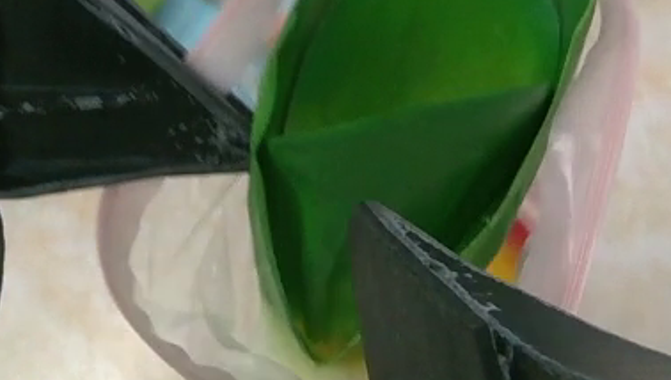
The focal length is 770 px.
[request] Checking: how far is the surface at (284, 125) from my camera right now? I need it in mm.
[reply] Around 200 mm
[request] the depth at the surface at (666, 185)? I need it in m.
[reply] Around 0.506 m
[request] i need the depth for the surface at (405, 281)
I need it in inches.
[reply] Around 4.6 in
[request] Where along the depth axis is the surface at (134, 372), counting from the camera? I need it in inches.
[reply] Around 19.4 in
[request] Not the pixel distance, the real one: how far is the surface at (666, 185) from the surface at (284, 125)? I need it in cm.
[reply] Around 37.1 cm
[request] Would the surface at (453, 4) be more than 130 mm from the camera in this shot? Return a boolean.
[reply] True
